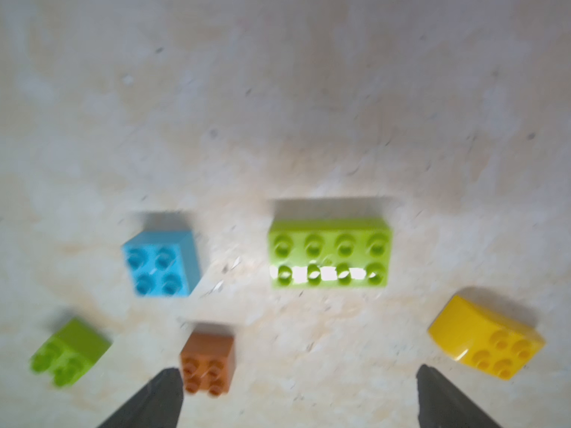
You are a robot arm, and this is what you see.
Question: Is the blue brick @ (161, 257) leftward or rightward of the gripper?
Answer: left

Question: How far apart are the jaw tips and the yellow brick @ (485, 340)?
Answer: 12.2cm

Question: lateral offset of the long green brick @ (323, 253) from the gripper fingers?
Answer: 1.1cm to the right

Question: Depth reading at the blue brick @ (161, 257)?
Answer: 13.8cm

Question: What is the projected distance from the fingertips to the long green brick @ (323, 253) along the approach direction?
Answer: 4.8cm

